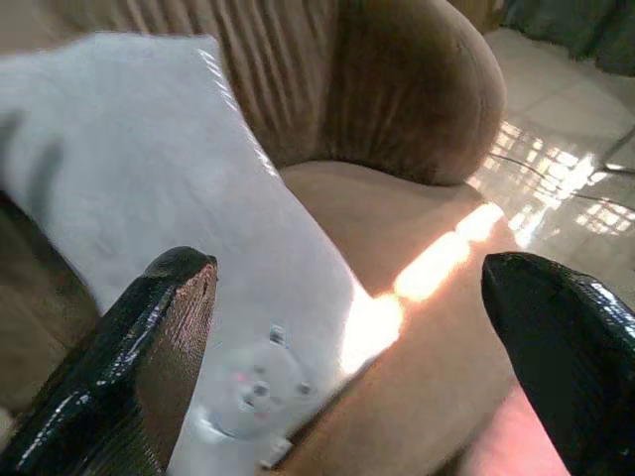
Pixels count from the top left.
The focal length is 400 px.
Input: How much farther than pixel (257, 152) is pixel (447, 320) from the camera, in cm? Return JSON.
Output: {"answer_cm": 9.4}
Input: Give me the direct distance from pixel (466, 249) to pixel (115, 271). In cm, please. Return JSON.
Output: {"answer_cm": 46.3}
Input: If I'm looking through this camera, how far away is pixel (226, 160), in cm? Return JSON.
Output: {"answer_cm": 36.9}
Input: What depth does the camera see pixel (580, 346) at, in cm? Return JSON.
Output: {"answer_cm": 6.9}
